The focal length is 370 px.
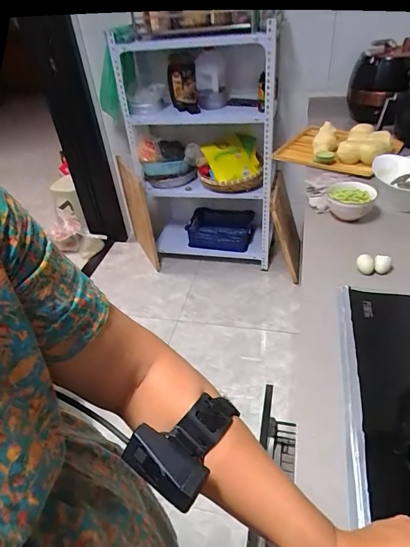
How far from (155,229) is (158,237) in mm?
48

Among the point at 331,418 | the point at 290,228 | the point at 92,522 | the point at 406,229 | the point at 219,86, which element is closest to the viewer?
the point at 92,522

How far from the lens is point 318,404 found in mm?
1426

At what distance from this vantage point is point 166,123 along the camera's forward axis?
1788 millimetres

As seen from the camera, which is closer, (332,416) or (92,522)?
(92,522)

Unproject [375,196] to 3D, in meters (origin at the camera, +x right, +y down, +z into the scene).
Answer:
(0.451, -0.202, 0.972)

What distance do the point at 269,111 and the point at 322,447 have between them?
1.348 meters

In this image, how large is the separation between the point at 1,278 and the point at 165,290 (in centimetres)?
182.8

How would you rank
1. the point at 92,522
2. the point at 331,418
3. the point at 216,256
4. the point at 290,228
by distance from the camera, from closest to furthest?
the point at 92,522 → the point at 331,418 → the point at 290,228 → the point at 216,256

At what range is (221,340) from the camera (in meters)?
1.708

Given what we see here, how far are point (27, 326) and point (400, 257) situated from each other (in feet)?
3.512

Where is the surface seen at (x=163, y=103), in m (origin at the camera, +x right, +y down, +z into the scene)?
(-0.195, -0.807, 1.739)

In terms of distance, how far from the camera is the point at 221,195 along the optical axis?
1.815 metres

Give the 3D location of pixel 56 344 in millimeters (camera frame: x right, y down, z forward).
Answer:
(-109, 52, 270)

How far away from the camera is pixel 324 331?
63.22 inches

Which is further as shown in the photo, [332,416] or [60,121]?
[60,121]

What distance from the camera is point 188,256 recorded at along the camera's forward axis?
2.131m

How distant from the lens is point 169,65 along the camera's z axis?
5.309 feet

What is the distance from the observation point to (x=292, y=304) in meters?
1.797

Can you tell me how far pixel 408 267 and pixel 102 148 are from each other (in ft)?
5.446

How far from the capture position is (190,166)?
5.894 feet

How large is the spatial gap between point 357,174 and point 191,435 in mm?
1129

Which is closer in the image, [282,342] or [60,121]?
[282,342]
